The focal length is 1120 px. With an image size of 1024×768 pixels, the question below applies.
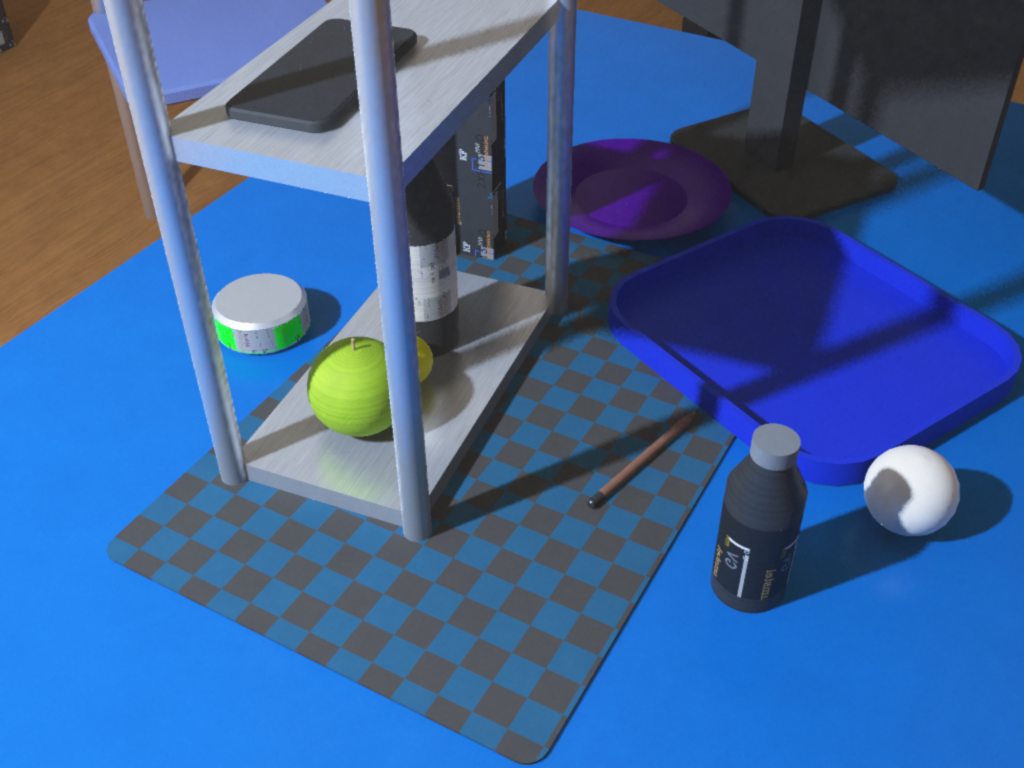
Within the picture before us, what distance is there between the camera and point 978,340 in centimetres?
100.5

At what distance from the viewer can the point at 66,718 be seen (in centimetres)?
72.2

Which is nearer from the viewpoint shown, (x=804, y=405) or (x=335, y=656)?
(x=335, y=656)

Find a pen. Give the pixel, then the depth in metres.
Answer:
(640,461), 0.884 metres

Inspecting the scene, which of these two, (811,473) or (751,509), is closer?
(751,509)

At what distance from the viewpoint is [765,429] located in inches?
28.25

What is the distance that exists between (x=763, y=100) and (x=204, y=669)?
0.822m

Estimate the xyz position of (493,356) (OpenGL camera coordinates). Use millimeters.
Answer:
(-16, 24, -970)

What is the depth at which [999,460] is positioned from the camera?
2.940 feet

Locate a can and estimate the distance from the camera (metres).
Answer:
(261, 314), 0.993 metres

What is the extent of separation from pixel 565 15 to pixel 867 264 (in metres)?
0.414

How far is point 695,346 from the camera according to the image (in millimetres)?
1001

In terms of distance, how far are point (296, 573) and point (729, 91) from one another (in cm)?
88.4

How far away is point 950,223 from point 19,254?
1911mm

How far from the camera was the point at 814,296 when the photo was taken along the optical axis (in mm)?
1057

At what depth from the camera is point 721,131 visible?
1.298m

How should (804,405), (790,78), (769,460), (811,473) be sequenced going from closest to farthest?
(769,460)
(811,473)
(804,405)
(790,78)

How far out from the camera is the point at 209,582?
803 millimetres

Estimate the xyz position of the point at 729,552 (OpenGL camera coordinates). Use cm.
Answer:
(14.7, -11.4, -75.7)
